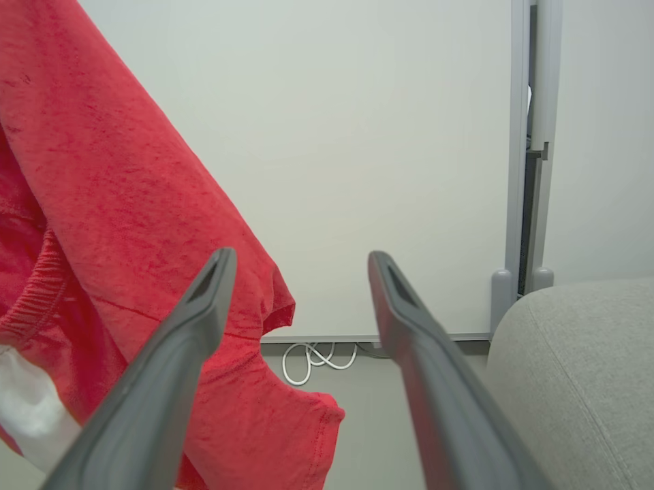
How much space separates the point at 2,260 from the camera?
13.8 cm

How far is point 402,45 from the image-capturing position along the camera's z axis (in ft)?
1.982

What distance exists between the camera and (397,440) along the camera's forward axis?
0.661m

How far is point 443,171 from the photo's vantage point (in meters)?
0.680

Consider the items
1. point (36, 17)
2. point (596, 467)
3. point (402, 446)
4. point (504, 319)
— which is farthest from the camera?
point (402, 446)

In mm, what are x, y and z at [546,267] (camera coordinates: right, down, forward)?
(467, 47, 731)

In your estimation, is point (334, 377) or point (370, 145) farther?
point (334, 377)

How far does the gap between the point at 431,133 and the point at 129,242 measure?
2.044 feet

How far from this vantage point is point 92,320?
15.9 centimetres

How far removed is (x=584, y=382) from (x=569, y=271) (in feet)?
1.629

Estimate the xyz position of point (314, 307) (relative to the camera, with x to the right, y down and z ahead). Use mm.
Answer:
(-33, 156, 840)

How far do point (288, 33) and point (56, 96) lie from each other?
1.947 ft

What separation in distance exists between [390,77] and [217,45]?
344 mm

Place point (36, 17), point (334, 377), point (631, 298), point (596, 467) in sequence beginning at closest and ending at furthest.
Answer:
point (36, 17) → point (596, 467) → point (631, 298) → point (334, 377)

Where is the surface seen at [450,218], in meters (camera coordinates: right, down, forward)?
(0.258, -0.057, 0.714)

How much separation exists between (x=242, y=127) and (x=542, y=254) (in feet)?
2.251

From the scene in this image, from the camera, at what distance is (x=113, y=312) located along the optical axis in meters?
0.146

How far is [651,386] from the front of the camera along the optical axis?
0.286 meters

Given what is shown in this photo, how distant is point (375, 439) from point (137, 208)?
0.681 meters

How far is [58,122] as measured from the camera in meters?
0.131

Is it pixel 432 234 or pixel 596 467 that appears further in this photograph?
pixel 432 234

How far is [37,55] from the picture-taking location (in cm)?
12.5

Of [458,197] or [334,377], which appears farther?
[334,377]
